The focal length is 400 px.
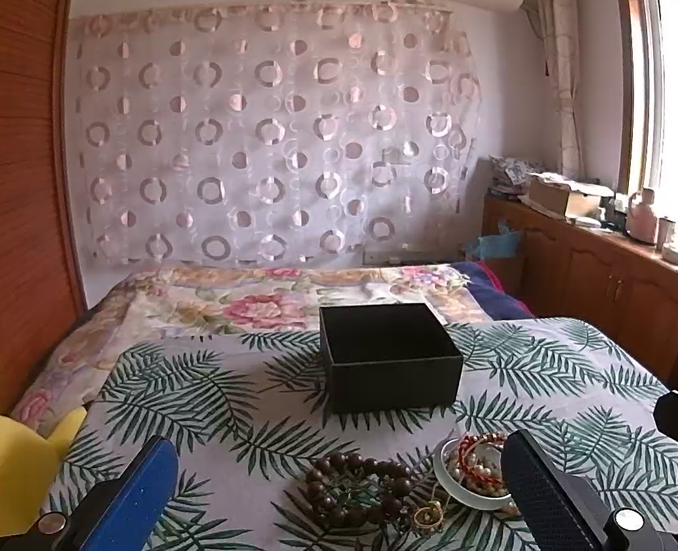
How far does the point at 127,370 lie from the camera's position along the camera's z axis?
16.66 inches

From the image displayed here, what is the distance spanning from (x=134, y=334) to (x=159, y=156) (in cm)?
133.4

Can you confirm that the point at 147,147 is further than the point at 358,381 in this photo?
Yes

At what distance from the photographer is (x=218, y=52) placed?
6.075 ft

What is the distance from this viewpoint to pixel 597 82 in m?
1.734

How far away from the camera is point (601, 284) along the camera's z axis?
4.741ft

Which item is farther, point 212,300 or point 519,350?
point 212,300

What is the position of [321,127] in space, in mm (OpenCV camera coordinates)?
(-93, -803, 2084)

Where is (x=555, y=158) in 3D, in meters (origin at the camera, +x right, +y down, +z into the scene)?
(1.254, -0.718, 2.054)

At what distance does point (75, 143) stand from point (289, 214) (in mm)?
1322

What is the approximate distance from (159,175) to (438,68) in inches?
65.27

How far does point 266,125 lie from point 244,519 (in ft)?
6.748

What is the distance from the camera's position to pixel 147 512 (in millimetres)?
82

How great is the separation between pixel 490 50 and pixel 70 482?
2.663 m

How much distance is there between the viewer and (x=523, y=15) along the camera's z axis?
6.626 feet

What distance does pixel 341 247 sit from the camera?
2.317m

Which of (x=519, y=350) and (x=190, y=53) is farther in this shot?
(x=190, y=53)

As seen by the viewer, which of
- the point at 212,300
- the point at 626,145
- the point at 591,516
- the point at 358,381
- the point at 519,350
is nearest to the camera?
the point at 591,516

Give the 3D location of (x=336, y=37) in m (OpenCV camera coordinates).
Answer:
(-0.014, -1.308, 1.928)

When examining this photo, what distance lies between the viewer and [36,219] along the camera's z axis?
939 millimetres

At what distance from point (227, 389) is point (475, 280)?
1302 mm

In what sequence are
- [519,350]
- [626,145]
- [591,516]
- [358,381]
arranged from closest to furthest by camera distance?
1. [591,516]
2. [358,381]
3. [519,350]
4. [626,145]

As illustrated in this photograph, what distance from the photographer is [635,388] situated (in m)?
0.386
